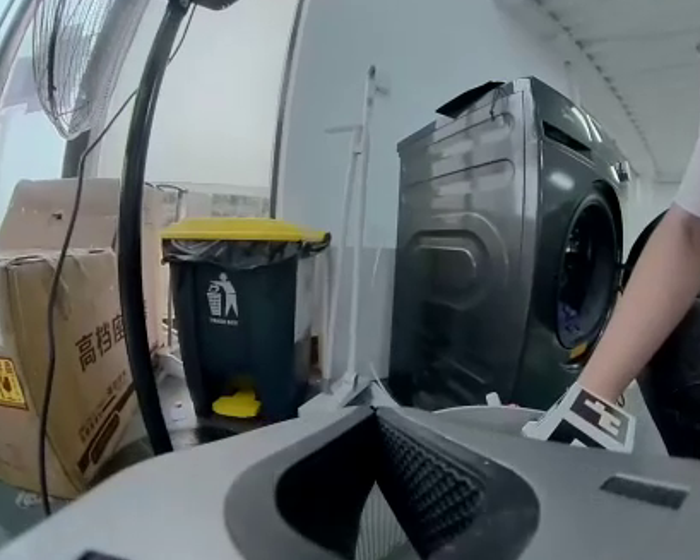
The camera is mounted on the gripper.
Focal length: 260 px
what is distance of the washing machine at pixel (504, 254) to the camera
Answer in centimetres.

41.9

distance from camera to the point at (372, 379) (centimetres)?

86.9

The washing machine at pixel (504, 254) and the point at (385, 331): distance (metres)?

0.525

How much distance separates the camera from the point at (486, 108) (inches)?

16.6

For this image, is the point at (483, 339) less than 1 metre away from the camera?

Yes

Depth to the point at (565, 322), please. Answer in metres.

0.510

